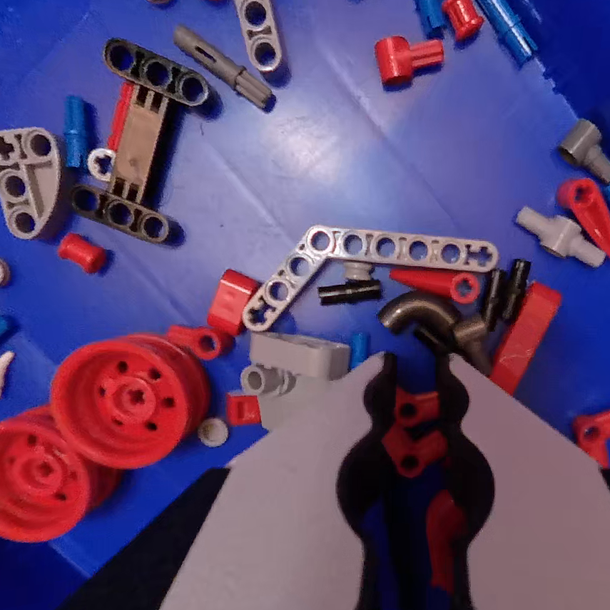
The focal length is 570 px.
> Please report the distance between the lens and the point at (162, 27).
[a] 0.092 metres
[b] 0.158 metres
b
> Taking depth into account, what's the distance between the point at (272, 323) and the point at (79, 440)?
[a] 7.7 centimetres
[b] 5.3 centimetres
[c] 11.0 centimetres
b
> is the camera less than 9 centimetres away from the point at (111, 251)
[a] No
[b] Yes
a
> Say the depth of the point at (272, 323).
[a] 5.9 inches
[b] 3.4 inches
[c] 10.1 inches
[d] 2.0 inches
a
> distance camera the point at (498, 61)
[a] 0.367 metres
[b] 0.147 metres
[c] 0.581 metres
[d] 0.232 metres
b
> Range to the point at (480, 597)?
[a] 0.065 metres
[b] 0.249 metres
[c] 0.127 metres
a
